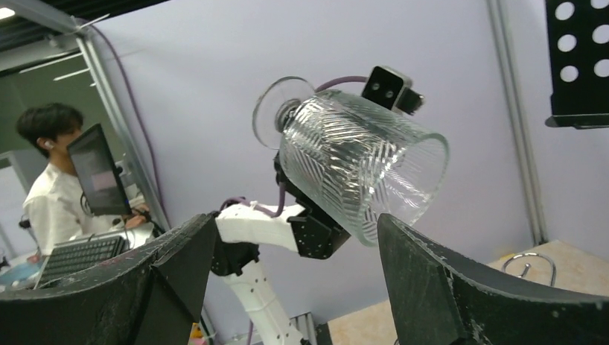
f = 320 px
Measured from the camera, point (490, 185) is 93.7 cm away.
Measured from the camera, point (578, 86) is 45.2 cm away.
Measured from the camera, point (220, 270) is 57.1 cm away.
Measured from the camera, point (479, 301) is 6.5 cm away.
